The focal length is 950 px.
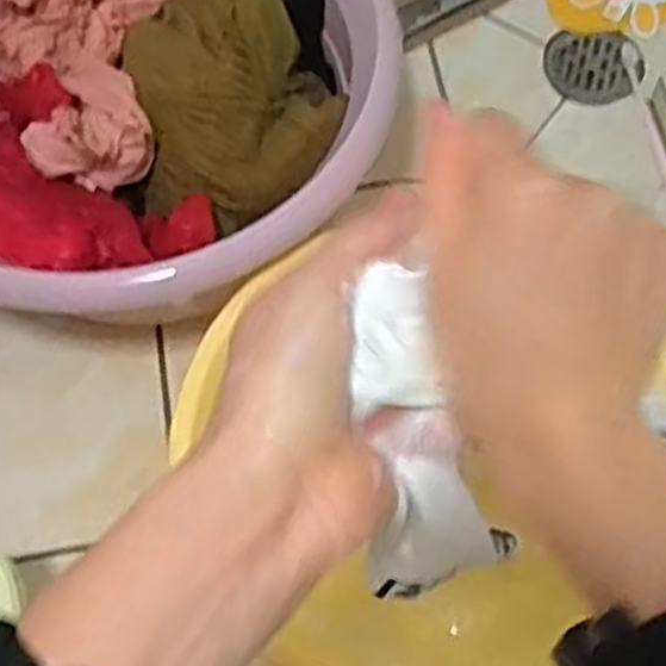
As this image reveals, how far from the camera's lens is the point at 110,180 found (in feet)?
2.690

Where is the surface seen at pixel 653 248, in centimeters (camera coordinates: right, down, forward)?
(9.7, -2.6, 28.4)

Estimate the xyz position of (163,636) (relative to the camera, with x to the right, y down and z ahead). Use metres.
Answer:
(-0.044, 0.079, 0.248)

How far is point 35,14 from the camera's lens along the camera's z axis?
0.933 meters

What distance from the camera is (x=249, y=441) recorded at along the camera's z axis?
0.263m

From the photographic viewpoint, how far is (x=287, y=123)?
0.829 metres

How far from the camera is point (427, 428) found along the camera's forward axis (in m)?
0.304

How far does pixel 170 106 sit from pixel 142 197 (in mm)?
94

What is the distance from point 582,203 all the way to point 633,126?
0.757 m

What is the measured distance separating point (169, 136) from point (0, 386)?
27.3 centimetres

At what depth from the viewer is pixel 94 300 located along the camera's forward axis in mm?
749

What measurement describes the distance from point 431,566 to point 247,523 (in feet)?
0.437

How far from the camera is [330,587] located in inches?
28.37

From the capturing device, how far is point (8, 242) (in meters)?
0.827

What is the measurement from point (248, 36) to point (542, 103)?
0.326 metres

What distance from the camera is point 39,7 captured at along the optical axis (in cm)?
93.2

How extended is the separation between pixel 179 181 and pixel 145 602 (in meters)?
0.619

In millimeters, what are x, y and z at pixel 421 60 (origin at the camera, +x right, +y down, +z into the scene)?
(96, -289, 1033)
